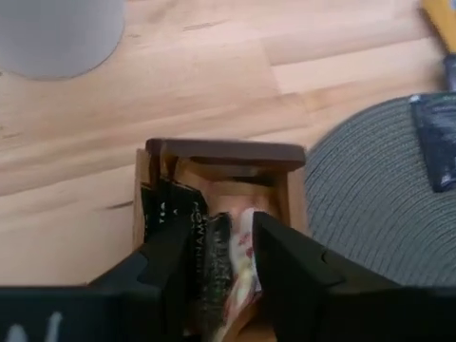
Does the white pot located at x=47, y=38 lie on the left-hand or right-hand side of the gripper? With respect to the fingers, the white pot is located on the left.
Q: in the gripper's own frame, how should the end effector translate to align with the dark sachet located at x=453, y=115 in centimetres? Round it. The gripper is lined up with the dark sachet located at x=453, y=115 once it moves 18 cm right and 2 cm up.
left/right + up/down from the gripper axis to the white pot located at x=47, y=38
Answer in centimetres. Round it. The sideways and vertical offset from the gripper's axis to the white pot located at x=47, y=38 is 8 cm left and 7 cm up.
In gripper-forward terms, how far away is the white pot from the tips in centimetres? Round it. Depth-wise, along the approach, the white pot lies in front of the fingers by 7 cm.
